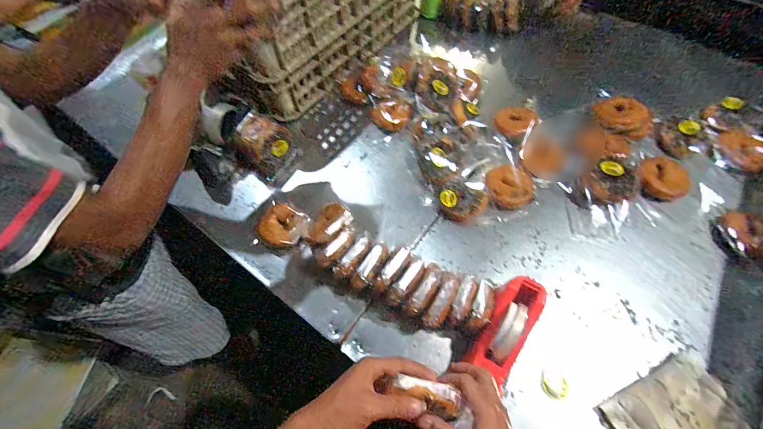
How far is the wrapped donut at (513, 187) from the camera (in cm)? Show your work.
Edge pixels: (486, 186), (534, 186)
Real size ≈ 10.2 cm
Apparent size = 534 − 486 = 48 px
Focal length ≈ 340 px
Distance from the camera = focal length × real size / apparent size = 340 × 10.2 / 48 = 72.2 cm
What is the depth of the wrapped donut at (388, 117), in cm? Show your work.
Edge pixels: (368, 113), (412, 113)
Real size ≈ 10.9 cm
Apparent size = 412 − 368 = 44 px
Distance from the camera = focal length × real size / apparent size = 340 × 10.9 / 44 = 84.2 cm
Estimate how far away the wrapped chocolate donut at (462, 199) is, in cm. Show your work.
Edge pixels: (437, 198), (489, 198)
Real size ≈ 11.3 cm
Apparent size = 489 − 437 = 52 px
Distance from the camera = focal length × real size / apparent size = 340 × 11.3 / 52 = 73.9 cm
